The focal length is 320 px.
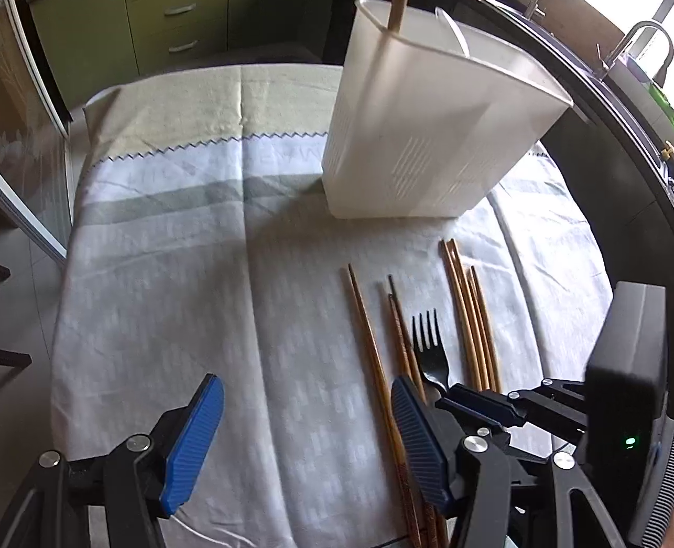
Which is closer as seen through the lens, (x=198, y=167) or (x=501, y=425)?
(x=501, y=425)

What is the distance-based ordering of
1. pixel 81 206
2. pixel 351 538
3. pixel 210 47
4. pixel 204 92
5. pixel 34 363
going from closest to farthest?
pixel 351 538, pixel 81 206, pixel 204 92, pixel 34 363, pixel 210 47

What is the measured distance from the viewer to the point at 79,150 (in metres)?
1.018

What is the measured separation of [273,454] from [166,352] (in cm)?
9.6

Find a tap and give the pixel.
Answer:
(662, 71)

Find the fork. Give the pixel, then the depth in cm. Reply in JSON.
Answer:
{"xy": [430, 344], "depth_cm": 22.8}

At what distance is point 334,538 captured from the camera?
158 millimetres

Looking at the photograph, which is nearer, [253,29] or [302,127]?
[302,127]

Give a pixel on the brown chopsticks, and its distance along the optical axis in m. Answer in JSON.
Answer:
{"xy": [370, 339], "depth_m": 0.217}

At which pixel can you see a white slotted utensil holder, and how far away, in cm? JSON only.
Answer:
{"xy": [435, 130], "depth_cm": 16.9}

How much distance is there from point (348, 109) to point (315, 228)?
0.098m

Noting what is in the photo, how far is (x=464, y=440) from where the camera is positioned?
75 mm

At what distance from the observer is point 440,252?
26.5 centimetres

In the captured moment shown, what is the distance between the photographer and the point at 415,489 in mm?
182

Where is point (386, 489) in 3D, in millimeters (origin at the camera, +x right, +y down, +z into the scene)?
(36, 142, 179)

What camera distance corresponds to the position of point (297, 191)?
0.257 m

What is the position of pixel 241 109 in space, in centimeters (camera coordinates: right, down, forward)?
(-9.2, -17.0, 28.9)

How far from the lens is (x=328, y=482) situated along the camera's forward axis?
0.572 ft

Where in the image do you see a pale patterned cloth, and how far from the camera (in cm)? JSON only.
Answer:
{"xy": [204, 271], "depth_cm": 21.3}

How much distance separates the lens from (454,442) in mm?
78

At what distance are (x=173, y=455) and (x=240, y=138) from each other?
0.271 metres

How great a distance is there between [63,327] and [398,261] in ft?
0.858
